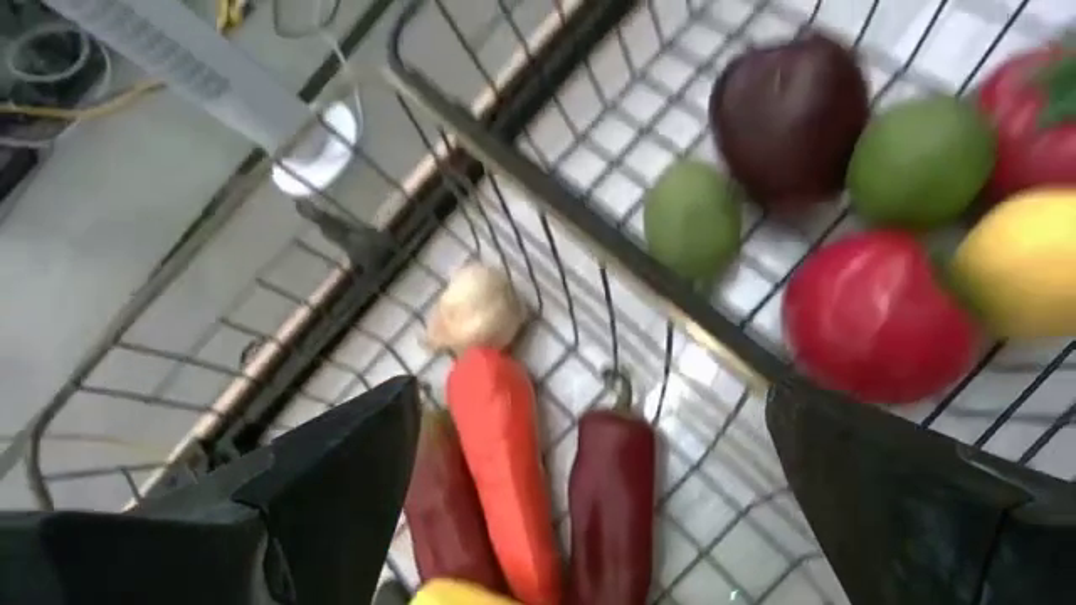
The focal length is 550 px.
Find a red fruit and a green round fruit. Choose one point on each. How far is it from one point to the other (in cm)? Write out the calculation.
Red fruit: pixel (880, 330), depth ≈ 18.8 cm
Green round fruit: pixel (920, 167), depth ≈ 19.5 cm
Gap across the image ≈ 6.2 cm
Depth gap = 19.5 - 18.8 = 0.7 cm
Straight-line distance = √(gap across the image² + depth gap²) = √(6.2² + 0.7²) = 6.2 cm
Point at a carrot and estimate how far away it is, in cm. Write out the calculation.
Pixel: (491, 392)
Edge pixels: (474, 482), (544, 471)
Span in pixels = √((544 - 474)² + (482 - 471)²) = 71 px
Real span ≈ 3.3 cm
Distance = focal length × real span / span in pixels = 550 × 3.3 / 71 = 25.6 cm
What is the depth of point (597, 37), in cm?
32.9
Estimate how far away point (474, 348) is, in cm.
26.5
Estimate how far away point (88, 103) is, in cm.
200.9
